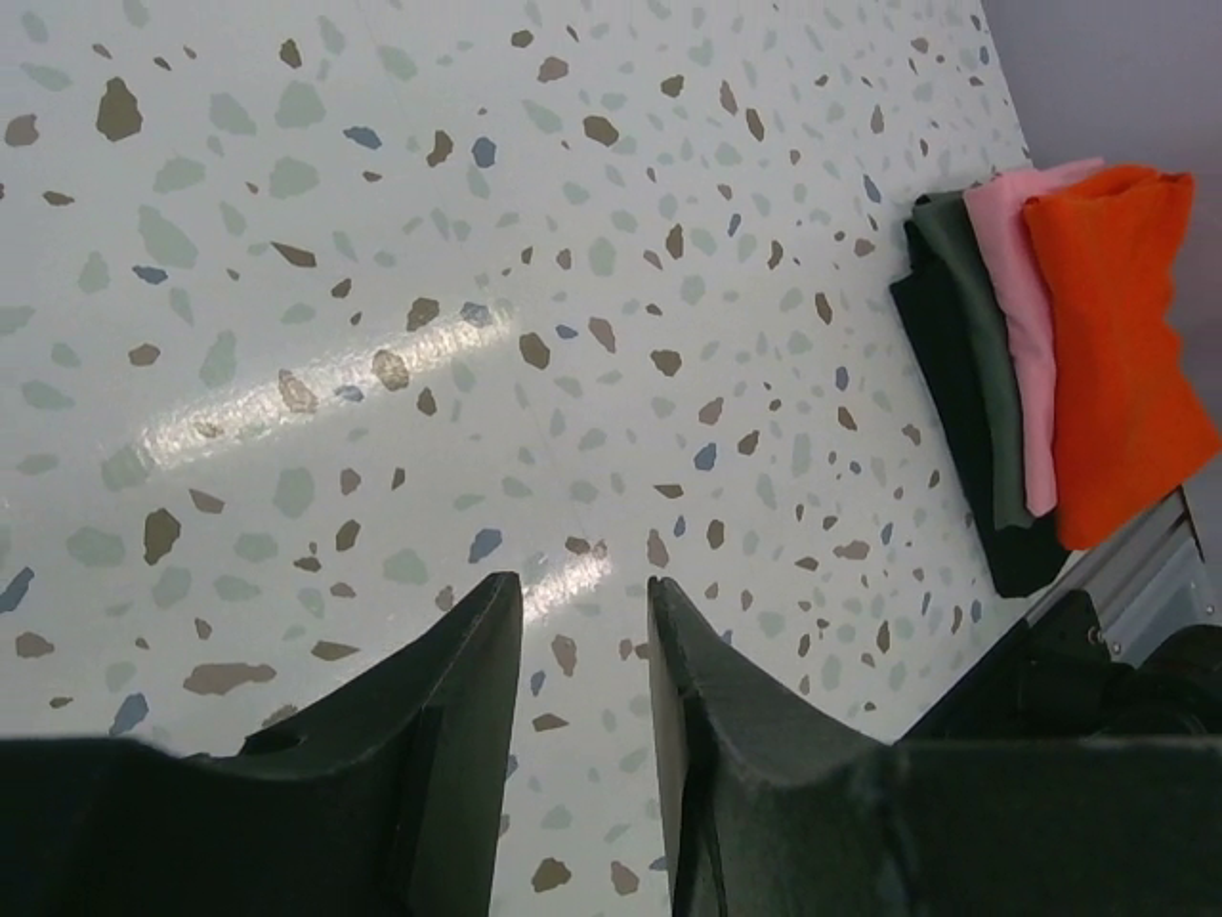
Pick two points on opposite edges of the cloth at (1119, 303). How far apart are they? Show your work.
True span ≈ 24.1 cm
Endpoints: (1105, 171), (1143, 509)
Span in the image = sqrt((1143 - 1105)^2 + (509 - 171)^2) = 340 px
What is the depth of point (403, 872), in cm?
6.5
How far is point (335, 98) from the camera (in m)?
0.325
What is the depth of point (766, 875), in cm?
5.1
